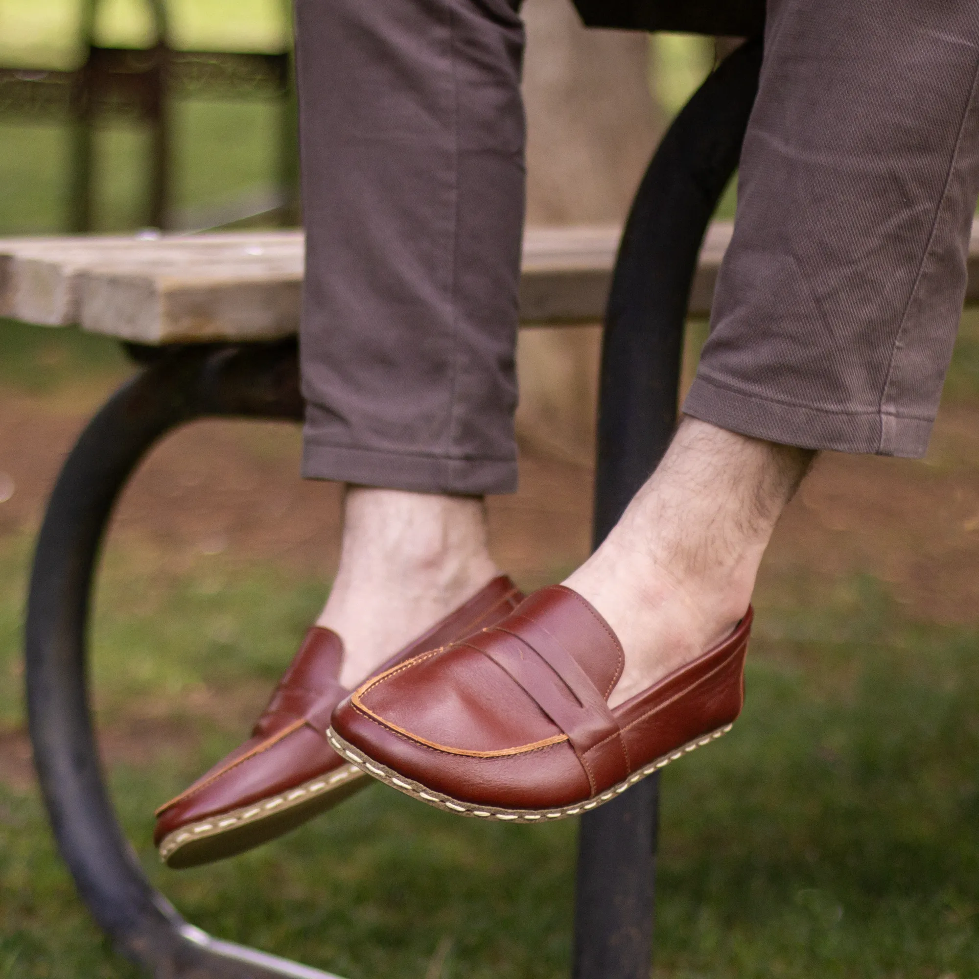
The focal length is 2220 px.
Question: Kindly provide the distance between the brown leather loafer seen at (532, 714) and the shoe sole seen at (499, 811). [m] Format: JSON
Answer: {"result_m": 0.06}

